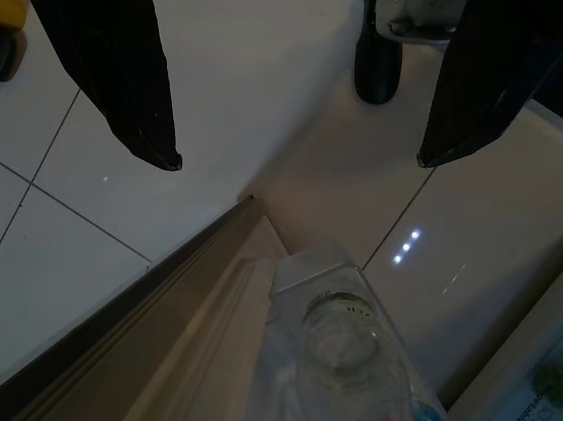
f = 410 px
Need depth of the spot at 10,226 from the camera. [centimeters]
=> Its depth is about 77.6 cm.
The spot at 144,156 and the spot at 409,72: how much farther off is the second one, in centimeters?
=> About 59.4 cm further away.
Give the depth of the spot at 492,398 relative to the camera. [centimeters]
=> The depth is 70.7 cm.
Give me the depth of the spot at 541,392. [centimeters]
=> The spot at 541,392 sits about 64.8 cm away.
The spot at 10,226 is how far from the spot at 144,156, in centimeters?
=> ~84.4 cm
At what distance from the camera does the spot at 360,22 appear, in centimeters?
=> It's about 68.2 cm away.
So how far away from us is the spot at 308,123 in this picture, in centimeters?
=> It's roughly 71.5 cm from the lens.
